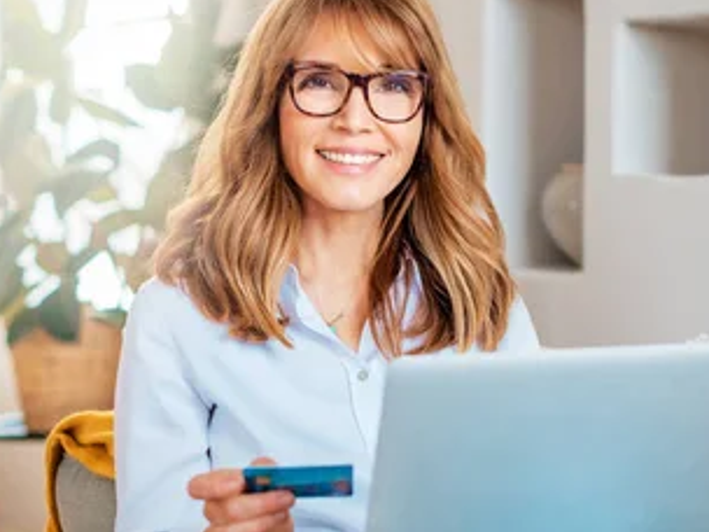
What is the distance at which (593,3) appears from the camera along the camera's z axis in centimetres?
246

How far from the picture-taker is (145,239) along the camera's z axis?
309cm

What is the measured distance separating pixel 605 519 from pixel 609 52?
4.08 feet

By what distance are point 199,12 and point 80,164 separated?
1.24 ft

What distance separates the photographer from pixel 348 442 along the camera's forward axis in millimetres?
1648

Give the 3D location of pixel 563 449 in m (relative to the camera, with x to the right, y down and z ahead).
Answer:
(0.15, 0.13, 1.23)

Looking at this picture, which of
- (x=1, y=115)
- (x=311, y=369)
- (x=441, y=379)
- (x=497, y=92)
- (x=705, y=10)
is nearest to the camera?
(x=441, y=379)

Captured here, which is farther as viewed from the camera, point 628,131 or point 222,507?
point 628,131

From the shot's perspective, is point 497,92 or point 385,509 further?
point 497,92

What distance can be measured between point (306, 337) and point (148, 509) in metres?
0.24

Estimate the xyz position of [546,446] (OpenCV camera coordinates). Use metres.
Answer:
(0.14, 0.13, 1.22)

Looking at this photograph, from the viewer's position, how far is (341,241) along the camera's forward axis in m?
1.77

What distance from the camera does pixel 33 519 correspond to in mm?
4300

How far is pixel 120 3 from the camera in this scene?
4.23 metres

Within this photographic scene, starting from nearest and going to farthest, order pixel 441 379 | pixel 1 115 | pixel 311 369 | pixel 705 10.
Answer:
pixel 441 379 < pixel 311 369 < pixel 705 10 < pixel 1 115

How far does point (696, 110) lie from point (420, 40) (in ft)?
3.20

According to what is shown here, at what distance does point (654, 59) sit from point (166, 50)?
3.50ft

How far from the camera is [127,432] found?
1.57 metres

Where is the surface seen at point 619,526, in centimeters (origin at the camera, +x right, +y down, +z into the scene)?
(21, 20, 133)

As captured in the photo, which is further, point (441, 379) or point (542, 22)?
point (542, 22)

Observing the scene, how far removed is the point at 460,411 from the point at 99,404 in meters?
2.14

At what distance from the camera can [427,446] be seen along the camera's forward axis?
3.91 feet

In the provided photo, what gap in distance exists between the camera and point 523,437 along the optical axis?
3.98 ft
